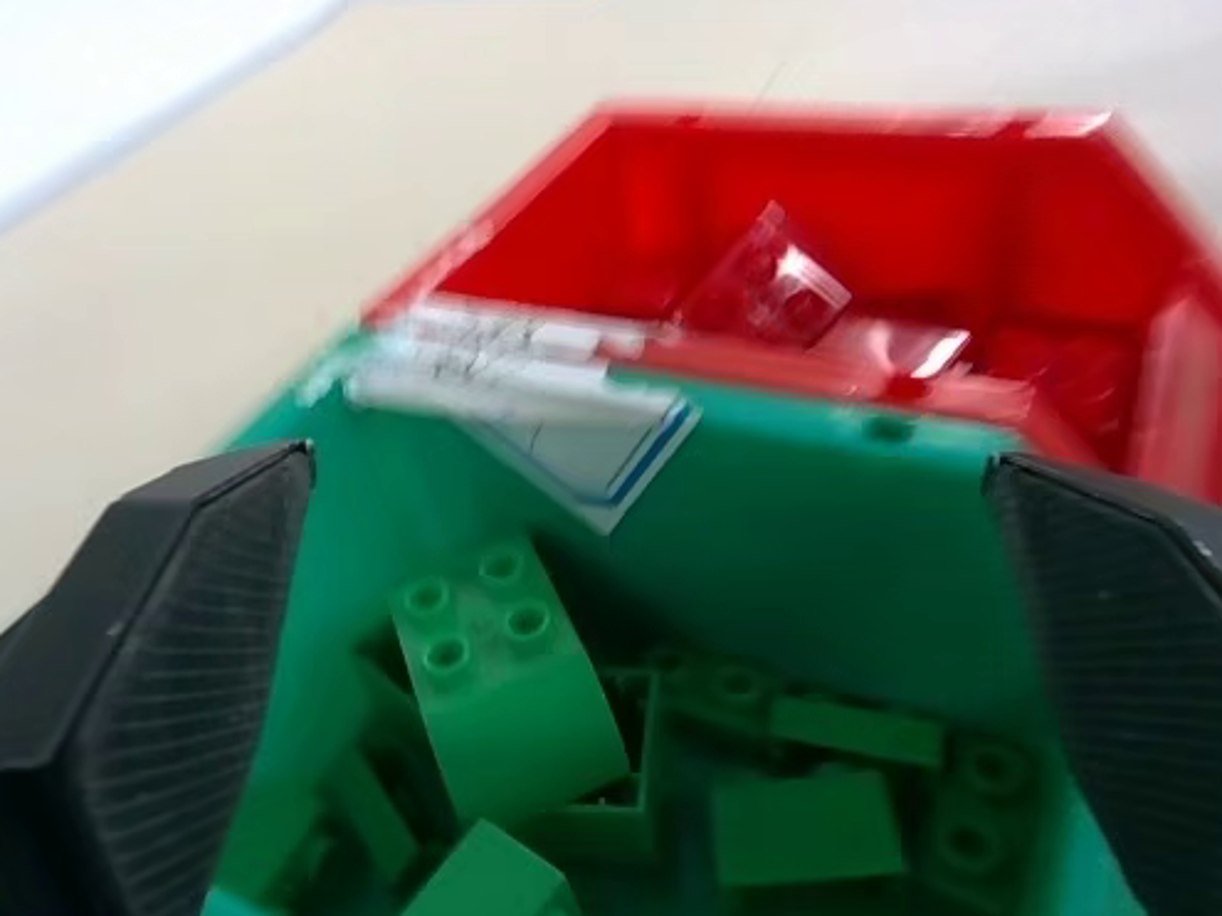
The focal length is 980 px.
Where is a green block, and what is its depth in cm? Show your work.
Pixel: (522, 727)
Opposite edges: (451, 568), (553, 806)
Span in pixels = sqrt((553 - 451)**2 + (806 - 568)**2) = 259 px
True span ~ 5.4 cm
Depth = focal length * true span / span in pixels = 980 * 5.4 / 259 = 20.4 cm
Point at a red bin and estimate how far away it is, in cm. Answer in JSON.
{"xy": [1025, 233], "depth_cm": 25.2}
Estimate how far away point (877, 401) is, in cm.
17.3
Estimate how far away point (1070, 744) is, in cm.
8.4
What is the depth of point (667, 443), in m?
0.191
